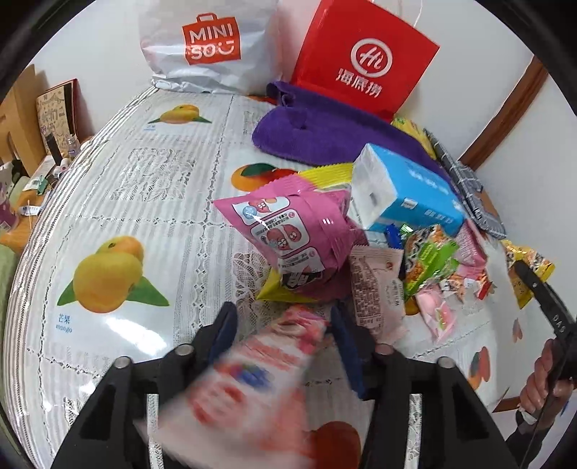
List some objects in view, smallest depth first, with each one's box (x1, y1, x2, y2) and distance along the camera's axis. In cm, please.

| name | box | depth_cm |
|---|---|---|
| pink snack bag | [213, 175, 366, 299] | 11.4 |
| beige snack packet | [349, 246, 408, 345] | 14.0 |
| green candy packet | [404, 225, 459, 301] | 14.2 |
| pink candy wrapper | [415, 285, 456, 342] | 15.4 |
| pink candy wrapper | [453, 219, 487, 279] | 16.9 |
| blue tissue pack | [352, 144, 466, 237] | 18.1 |
| purple towel | [252, 81, 450, 182] | 29.6 |

